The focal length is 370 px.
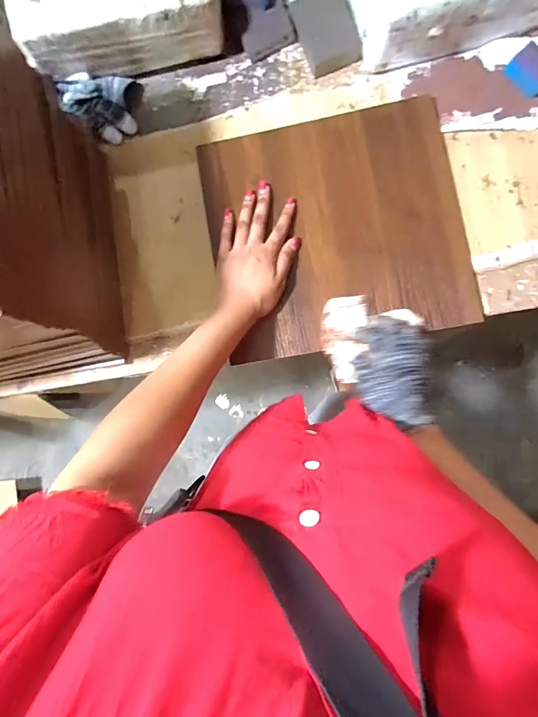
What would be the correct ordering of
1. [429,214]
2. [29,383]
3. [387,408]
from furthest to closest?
[29,383]
[429,214]
[387,408]

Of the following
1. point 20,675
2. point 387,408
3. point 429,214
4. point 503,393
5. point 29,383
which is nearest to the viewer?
point 20,675

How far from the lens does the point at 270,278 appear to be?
0.474 metres

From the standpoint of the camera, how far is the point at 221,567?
199 mm

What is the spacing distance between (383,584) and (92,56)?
68.2cm

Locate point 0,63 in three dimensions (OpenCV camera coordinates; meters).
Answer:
(-0.266, -0.293, 0.371)

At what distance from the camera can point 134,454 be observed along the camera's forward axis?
1.058 feet

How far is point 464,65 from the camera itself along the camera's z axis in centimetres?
52.1

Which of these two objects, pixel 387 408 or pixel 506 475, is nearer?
pixel 387 408

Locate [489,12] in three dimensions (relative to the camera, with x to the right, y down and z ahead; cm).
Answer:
(27.4, -43.0, 46.4)

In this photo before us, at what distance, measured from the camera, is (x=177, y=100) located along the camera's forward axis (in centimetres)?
55.4

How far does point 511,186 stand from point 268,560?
0.553 metres

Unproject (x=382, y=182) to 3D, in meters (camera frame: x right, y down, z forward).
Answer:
(0.152, -0.237, 0.503)

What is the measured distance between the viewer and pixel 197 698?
15.0cm

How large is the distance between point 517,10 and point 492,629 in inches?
26.59

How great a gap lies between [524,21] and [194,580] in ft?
2.418

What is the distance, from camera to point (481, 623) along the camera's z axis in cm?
17.0

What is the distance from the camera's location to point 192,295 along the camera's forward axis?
0.539 meters

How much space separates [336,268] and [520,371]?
3.920 feet

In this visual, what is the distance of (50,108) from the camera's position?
1.460 feet

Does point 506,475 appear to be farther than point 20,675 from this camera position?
Yes

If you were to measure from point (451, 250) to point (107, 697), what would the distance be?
53.9 centimetres
